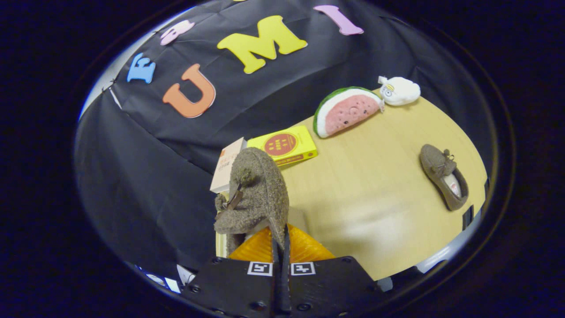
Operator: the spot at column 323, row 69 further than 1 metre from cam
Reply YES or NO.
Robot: NO
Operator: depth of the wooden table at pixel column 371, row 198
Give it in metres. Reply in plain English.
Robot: The depth of the wooden table at pixel column 371, row 198 is 0.317 metres.
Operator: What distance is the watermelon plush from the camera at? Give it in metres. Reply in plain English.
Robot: Looking through the camera, the watermelon plush is about 0.437 metres away.
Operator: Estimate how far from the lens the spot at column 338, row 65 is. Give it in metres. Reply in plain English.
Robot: In this image, the depth of the spot at column 338, row 65 is roughly 0.540 metres.
